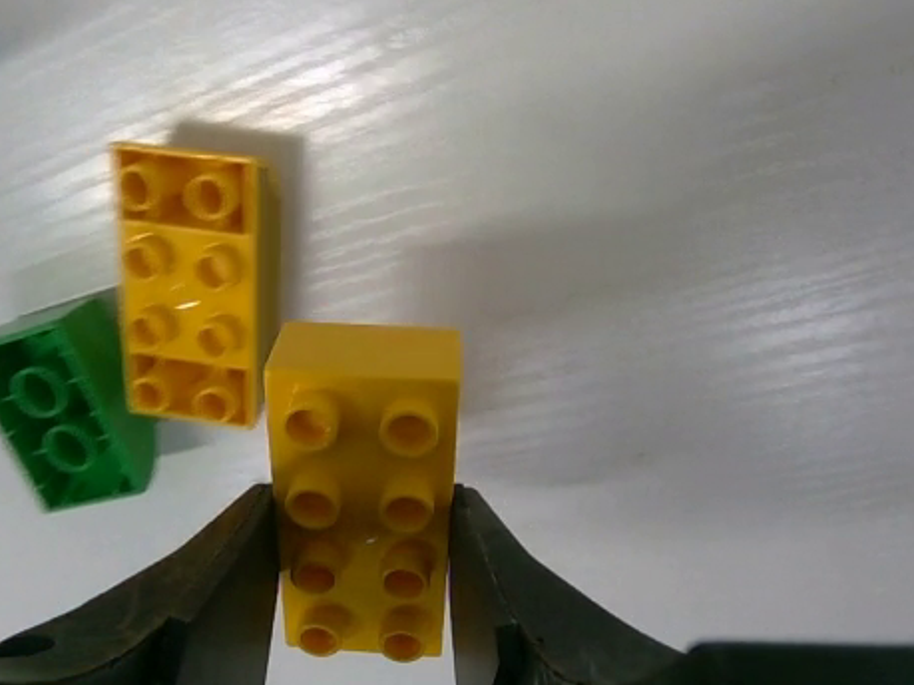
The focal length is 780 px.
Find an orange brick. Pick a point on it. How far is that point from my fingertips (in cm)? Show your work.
Where the fingertips would meet: at (363, 505), depth ≈ 14.9 cm
Orange brick: at (192, 281), depth ≈ 17.2 cm
Ahead = object depth - fingertip depth = 17.2 - 14.9 = 2.3 cm
Right of the fingertips ≈ -3.9 cm
Down from the fingertips ≈ -4.6 cm
Distance = √(ahead² + right² + down²) = √(2.3² + (-3.9)² + (-4.6)²) = 6.5 cm
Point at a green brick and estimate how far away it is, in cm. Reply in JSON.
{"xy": [58, 401], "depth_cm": 19.3}
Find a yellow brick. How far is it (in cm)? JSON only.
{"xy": [365, 480], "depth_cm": 13.3}
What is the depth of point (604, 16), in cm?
15.1
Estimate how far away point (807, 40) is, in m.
0.147
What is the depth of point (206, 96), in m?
0.172
